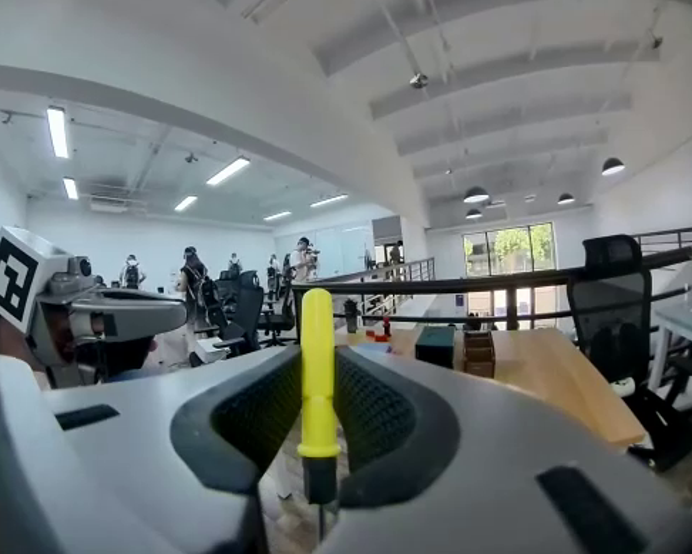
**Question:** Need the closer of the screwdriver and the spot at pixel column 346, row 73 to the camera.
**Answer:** the screwdriver

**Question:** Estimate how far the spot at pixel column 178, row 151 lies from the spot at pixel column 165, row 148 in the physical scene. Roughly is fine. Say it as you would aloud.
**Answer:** twenty-seven centimetres

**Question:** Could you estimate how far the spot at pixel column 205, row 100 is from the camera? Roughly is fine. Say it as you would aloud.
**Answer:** ninety-seven centimetres

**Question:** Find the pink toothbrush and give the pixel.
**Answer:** not in view

